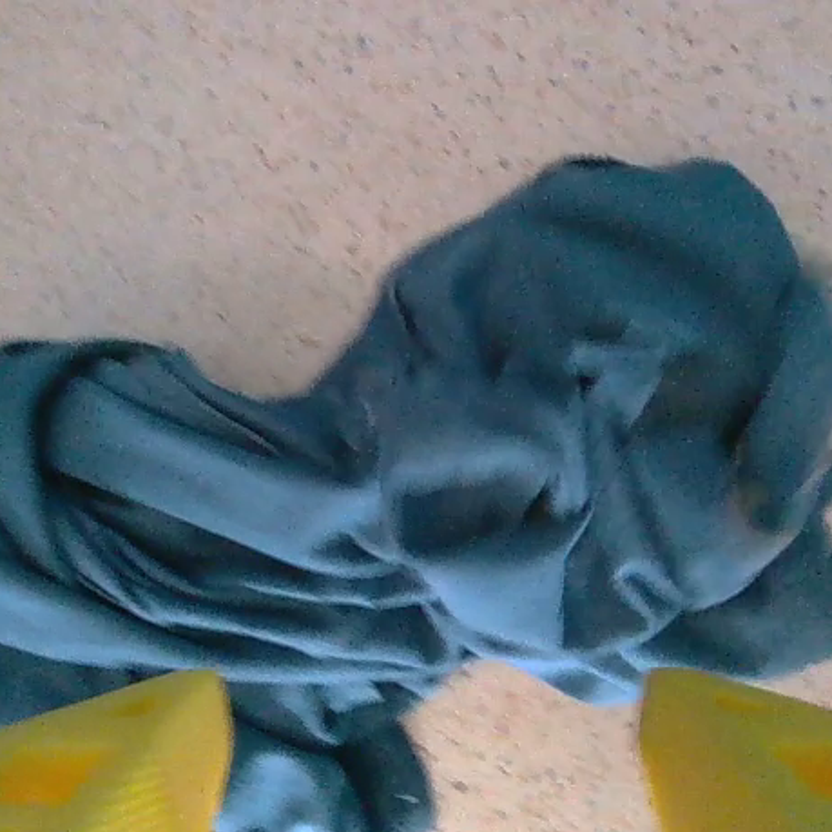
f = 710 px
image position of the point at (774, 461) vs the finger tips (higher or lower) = higher
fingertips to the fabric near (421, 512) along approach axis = 69 mm
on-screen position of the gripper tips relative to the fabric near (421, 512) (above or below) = below
